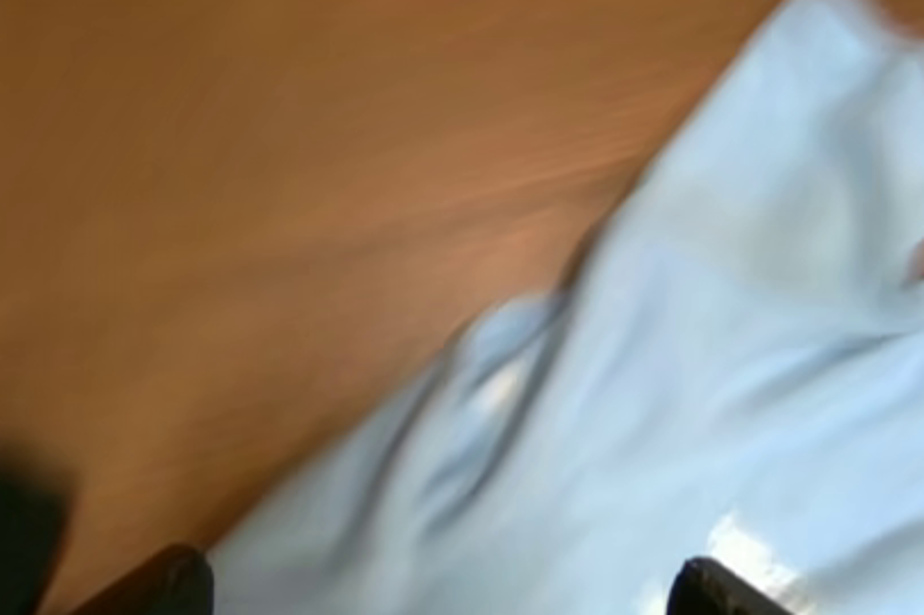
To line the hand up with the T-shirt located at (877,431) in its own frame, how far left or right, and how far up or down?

Right 15.1 centimeters, down 7.5 centimeters

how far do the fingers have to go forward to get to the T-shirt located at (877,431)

~14.3 centimeters

